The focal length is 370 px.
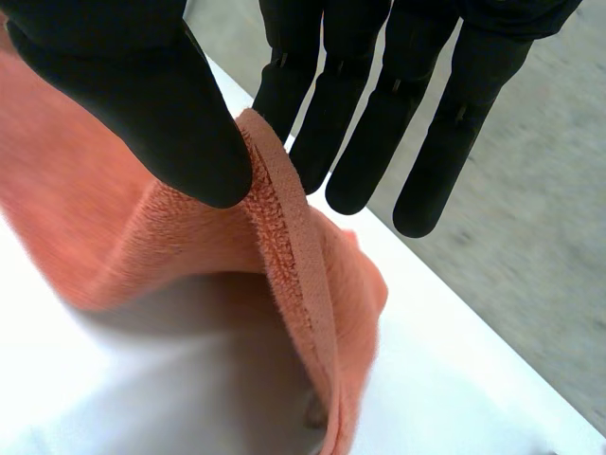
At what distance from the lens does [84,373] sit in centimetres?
19.7

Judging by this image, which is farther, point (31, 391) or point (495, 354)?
point (495, 354)

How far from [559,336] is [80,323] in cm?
57.6

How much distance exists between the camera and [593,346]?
1.608ft

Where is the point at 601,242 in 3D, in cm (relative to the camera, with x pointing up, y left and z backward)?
(-2.3, -38.7, -47.3)

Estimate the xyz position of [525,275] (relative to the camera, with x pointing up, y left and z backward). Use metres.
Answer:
(-0.072, -0.321, -0.525)

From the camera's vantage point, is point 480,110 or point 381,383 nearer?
point 480,110

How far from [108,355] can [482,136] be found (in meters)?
0.54

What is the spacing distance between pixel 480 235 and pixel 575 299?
143 millimetres

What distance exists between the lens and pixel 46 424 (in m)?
0.17

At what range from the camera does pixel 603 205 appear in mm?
468

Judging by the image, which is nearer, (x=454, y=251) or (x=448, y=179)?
(x=448, y=179)

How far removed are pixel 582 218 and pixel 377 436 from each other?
409mm

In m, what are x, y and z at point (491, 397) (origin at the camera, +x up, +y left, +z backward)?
(-0.187, -0.208, -0.400)

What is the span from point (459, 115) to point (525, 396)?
471mm

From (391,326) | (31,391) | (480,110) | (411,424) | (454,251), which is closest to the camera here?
(480,110)

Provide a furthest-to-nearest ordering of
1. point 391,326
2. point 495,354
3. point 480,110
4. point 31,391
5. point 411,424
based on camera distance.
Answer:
point 495,354 → point 391,326 → point 411,424 → point 31,391 → point 480,110

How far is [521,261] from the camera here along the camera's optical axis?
52.7 centimetres

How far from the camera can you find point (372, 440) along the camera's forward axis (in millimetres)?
268

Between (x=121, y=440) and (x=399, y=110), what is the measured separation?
199 millimetres

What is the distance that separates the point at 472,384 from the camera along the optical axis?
1.305ft

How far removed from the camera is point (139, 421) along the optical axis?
7.63 inches

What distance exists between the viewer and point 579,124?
473 mm
